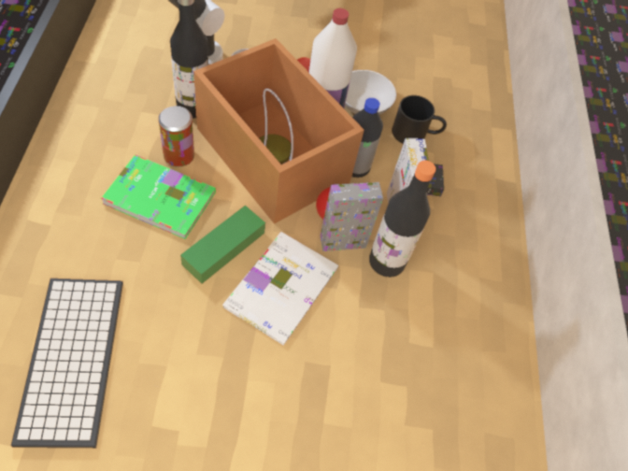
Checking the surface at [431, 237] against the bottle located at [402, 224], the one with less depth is the bottle located at [402, 224].
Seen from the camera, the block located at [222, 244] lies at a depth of 3.9 feet.
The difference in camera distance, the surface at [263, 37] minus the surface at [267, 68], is 0.7 feet.
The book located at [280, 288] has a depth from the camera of 3.9 feet.
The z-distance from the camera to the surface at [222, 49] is 5.1 feet.
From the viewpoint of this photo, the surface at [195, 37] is 4.1 feet away.
